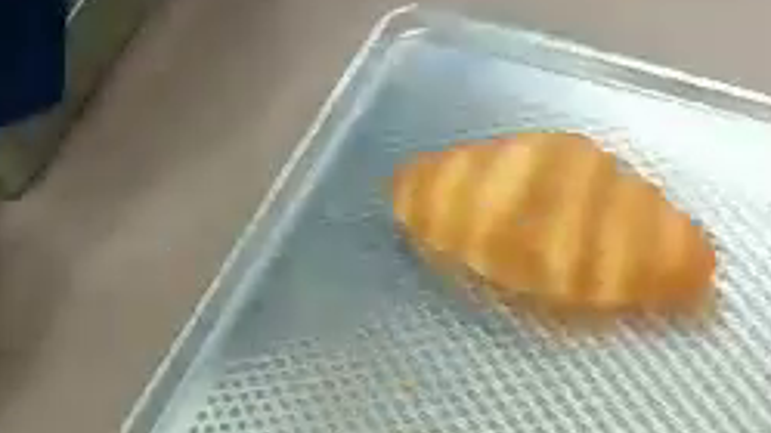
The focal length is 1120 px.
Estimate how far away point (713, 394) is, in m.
0.427
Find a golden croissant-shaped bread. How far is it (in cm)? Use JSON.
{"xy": [537, 211], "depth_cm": 43.4}
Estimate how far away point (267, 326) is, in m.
0.507
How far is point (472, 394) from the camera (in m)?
0.461
